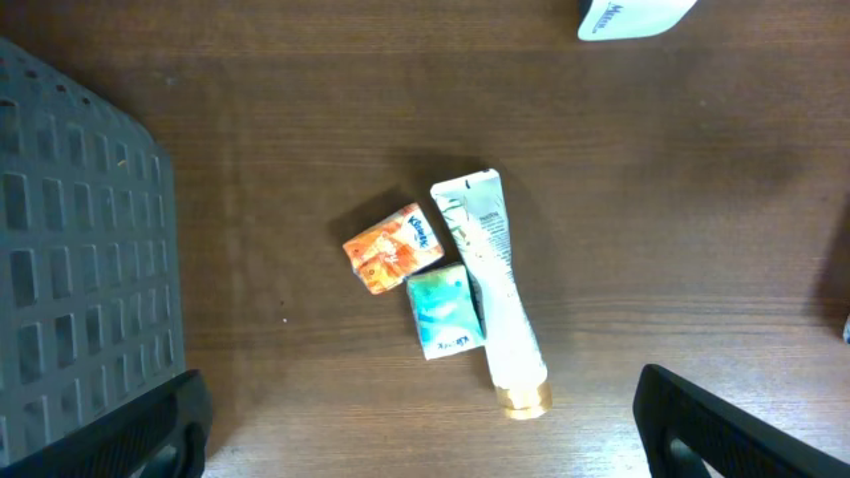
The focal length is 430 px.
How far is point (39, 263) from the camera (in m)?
0.22
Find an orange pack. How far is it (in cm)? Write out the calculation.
Position in the image: (393, 247)
Opposite edges: (355, 273), (430, 228)
Apparent span = √((430 − 355)² + (273 − 228)²) = 87 px
True span ≈ 7.6 cm
Distance = focal length × true span ÷ apparent span = 430 × 7.6 ÷ 87 = 37.6 cm
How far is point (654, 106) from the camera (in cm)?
40.2
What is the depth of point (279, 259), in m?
0.39
